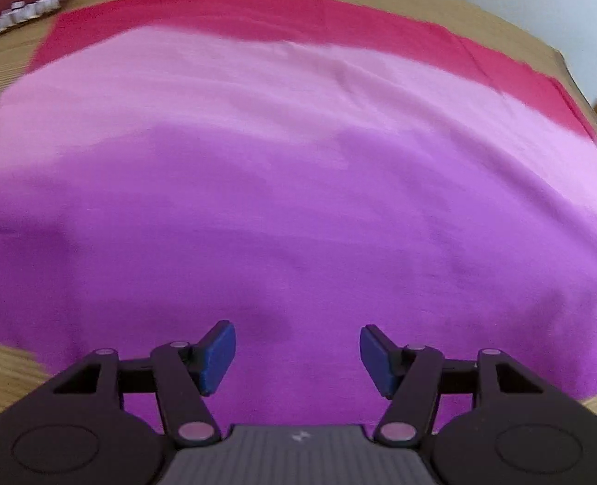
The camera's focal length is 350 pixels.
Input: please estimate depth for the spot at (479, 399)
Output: 64 mm.
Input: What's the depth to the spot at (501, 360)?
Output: 81 mm.
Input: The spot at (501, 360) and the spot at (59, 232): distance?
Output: 260 mm.
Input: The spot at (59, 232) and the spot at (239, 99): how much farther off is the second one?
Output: 80 mm.
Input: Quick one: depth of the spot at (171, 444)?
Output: 53 mm.
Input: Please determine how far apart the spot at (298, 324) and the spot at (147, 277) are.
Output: 98 mm.
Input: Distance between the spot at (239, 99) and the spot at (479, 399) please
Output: 286 mm.
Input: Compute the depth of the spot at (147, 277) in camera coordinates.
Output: 199 mm.
